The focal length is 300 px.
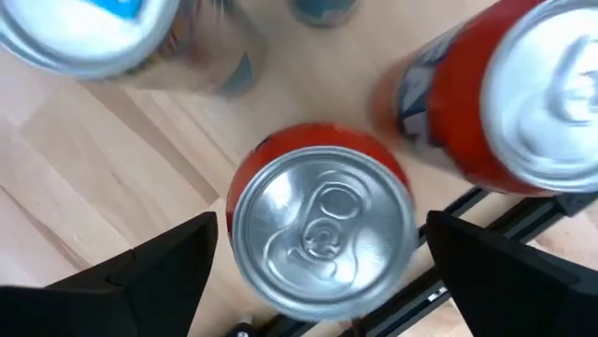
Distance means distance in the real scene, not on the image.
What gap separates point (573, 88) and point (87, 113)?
30.8 cm

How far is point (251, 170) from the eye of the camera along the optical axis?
94mm

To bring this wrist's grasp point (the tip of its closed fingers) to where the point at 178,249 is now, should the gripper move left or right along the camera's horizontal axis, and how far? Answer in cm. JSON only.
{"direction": "left", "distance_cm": 4.1}

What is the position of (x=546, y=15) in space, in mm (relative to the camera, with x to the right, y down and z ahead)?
(69, -43, 83)

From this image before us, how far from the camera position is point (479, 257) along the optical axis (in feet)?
0.262

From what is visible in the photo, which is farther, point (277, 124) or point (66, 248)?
point (66, 248)

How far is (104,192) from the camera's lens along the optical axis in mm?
265

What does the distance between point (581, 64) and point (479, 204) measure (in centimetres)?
20.4

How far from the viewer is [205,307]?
11.17 inches

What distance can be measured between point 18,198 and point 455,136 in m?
0.344

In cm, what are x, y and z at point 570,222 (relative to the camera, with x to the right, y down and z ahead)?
(24.1, 4.5, 26.3)

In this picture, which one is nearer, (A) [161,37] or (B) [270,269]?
(A) [161,37]

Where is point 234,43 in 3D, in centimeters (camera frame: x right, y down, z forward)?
(-2.5, -5.1, 12.1)

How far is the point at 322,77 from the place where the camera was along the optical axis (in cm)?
20.6

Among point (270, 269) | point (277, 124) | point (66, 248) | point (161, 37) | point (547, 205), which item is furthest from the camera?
point (66, 248)

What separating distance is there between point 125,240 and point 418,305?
270 mm

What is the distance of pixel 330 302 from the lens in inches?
3.69

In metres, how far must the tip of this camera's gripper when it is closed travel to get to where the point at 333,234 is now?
0.019

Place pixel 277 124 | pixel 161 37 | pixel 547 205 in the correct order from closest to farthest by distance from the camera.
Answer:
pixel 161 37
pixel 277 124
pixel 547 205

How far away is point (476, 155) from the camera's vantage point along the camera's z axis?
0.093 metres

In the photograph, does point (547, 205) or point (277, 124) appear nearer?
point (277, 124)

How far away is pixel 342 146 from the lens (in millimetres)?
88

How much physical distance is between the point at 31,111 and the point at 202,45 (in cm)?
25.5

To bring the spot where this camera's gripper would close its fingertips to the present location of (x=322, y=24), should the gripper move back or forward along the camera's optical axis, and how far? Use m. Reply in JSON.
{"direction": "forward", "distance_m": 0.082}

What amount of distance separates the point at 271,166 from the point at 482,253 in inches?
2.43

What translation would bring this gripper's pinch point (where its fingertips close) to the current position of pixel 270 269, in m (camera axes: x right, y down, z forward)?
(-0.019, 0.012, -0.016)

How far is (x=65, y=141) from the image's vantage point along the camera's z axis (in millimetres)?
257
